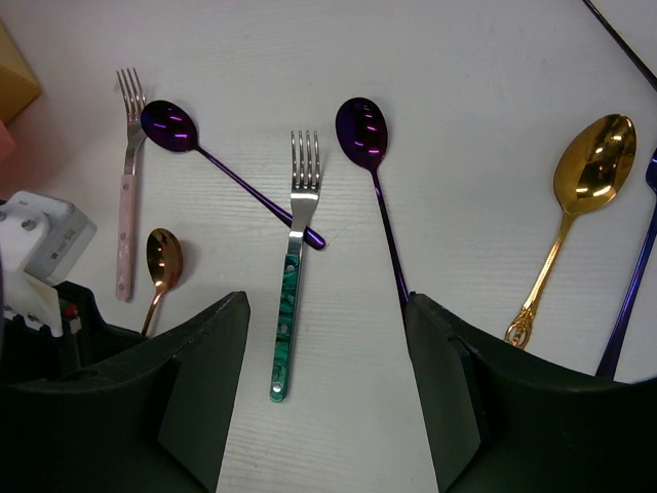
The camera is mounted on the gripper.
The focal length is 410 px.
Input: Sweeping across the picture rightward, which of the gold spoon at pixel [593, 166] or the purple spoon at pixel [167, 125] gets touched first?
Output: the purple spoon
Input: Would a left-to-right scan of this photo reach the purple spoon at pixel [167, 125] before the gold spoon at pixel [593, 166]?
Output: yes
